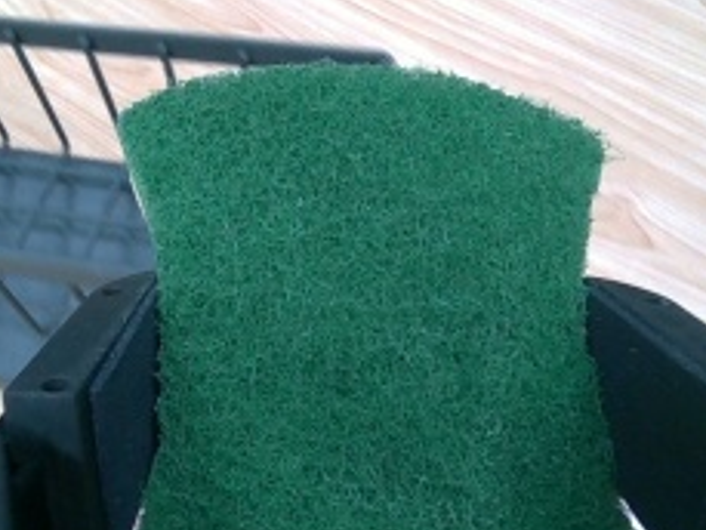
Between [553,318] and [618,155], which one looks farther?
[618,155]

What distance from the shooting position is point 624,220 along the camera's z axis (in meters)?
0.296

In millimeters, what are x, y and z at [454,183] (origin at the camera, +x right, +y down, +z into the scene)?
(13, -10, 86)

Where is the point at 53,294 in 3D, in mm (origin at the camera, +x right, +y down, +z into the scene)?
(-112, 11, 246)

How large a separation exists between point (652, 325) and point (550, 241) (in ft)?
0.051

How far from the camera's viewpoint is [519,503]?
78 mm

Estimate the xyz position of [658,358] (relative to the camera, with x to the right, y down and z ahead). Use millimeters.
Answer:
(34, 11, 77)

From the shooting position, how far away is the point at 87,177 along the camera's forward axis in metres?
0.261

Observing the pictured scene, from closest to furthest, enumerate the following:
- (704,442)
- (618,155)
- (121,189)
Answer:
1. (704,442)
2. (121,189)
3. (618,155)

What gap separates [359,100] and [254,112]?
14mm

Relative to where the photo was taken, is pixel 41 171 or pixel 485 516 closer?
pixel 485 516

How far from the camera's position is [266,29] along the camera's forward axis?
373 mm

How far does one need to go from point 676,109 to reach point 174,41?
0.243 metres

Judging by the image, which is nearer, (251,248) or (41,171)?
(251,248)

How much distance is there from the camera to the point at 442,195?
85 mm

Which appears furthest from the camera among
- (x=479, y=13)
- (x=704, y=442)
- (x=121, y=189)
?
(x=479, y=13)

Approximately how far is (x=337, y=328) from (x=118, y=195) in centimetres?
20.0

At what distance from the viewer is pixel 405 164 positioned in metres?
0.086

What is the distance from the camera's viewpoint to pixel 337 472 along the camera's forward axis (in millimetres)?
77

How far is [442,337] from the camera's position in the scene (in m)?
0.081

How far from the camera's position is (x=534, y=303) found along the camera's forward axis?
0.276 feet
